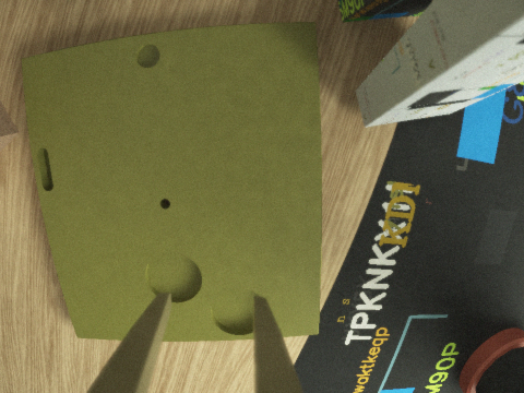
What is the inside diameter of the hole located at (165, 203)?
0.7 cm
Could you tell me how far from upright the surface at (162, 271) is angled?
90 deg
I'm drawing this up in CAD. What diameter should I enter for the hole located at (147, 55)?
1.5 cm
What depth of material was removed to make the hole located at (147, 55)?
0.4 cm
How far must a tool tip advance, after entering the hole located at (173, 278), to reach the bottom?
0.6 cm
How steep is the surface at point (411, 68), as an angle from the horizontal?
90 deg
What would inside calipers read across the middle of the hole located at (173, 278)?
3.9 cm
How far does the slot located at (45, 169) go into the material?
0.9 cm
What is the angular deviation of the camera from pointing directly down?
16 deg
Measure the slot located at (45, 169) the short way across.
0.9 cm
